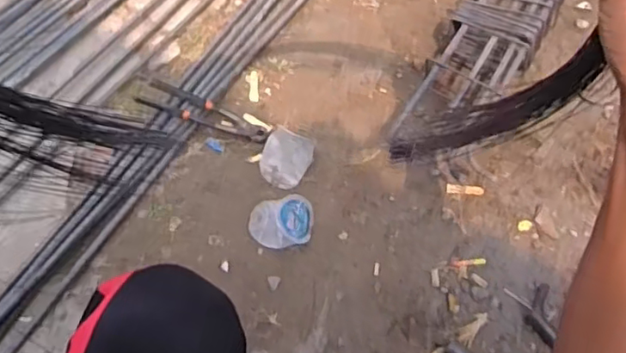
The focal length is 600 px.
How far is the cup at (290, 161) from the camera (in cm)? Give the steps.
Opposite edges: (297, 133), (273, 186)
Physical span ≈ 9.4 cm
Span in pixels = √((297 − 273)² + (186 − 133)²) = 58 px
Distance from the camera = focal length × physical span / span in pixels = 600 × 9.4 / 58 = 97.2 cm
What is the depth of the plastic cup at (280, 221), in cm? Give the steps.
Opposite edges: (248, 221), (313, 221)
Physical span ≈ 10.0 cm
Span in pixels = 313 − 248 = 65 px
Distance from the camera = focal length × physical span / span in pixels = 600 × 10.0 / 65 = 92.3 cm
